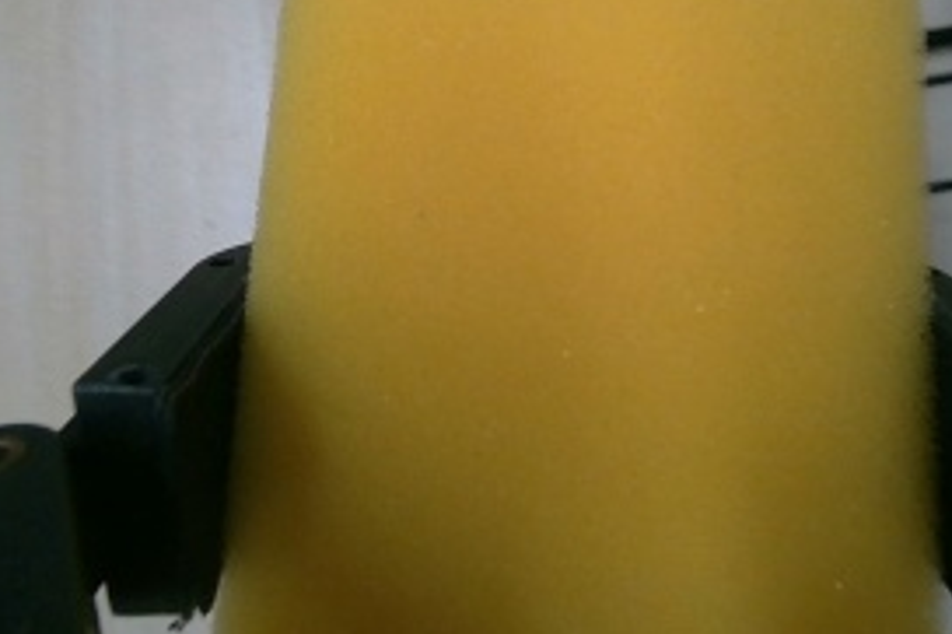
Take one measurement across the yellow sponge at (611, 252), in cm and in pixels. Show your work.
Real span ≈ 6.1 cm
Endpoints: (257, 252), (922, 252)
Apparent span = 922 - 257 = 665 px
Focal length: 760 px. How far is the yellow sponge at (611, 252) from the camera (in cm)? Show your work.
Depth = focal length * real span / apparent span = 760 * 6.1 / 665 = 7.0 cm
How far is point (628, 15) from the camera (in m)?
0.070
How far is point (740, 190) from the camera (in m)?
0.067
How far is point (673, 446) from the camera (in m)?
0.065
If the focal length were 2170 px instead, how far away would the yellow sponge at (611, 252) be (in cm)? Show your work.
Depth = focal length * real span / apparent span = 2170 * 6.1 / 665 = 19.9 cm
